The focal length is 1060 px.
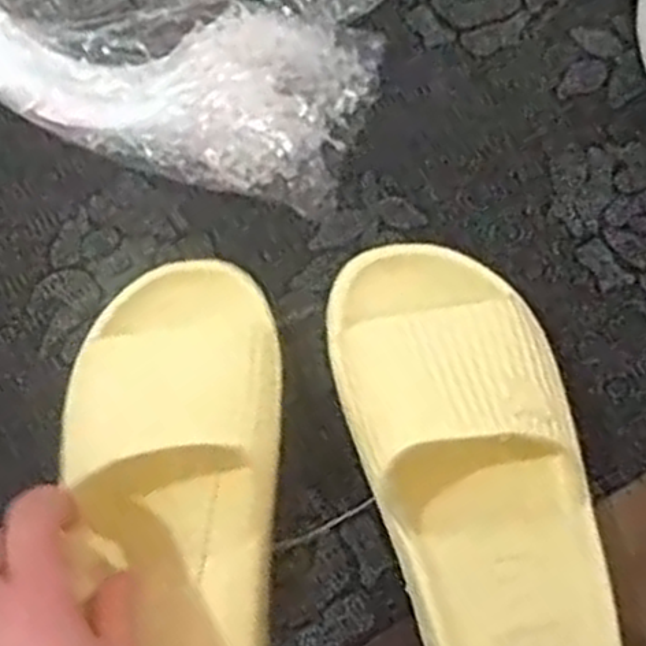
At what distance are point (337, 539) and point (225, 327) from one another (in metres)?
0.112

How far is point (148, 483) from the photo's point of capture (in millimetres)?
469

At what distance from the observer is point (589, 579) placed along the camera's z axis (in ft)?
1.575

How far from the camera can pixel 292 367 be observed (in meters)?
0.529

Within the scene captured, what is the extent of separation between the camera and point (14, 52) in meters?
0.554

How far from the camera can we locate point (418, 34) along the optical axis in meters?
0.599

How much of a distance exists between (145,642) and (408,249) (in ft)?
0.734

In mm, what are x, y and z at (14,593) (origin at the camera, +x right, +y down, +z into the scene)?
(-119, 104, 403)

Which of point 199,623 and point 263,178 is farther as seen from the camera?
point 263,178

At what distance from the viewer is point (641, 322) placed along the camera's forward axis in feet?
1.778

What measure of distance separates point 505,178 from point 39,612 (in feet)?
1.073

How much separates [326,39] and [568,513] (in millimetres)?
273

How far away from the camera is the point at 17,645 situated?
1.290ft

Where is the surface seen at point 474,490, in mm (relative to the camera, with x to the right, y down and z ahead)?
(68, 76, 488)

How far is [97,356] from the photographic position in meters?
0.498

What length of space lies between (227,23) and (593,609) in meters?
0.337

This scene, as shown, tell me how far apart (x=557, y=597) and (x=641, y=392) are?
112 mm

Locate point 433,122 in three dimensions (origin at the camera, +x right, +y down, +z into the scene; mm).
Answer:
(60, -110, 581)

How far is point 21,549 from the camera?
41.8 centimetres
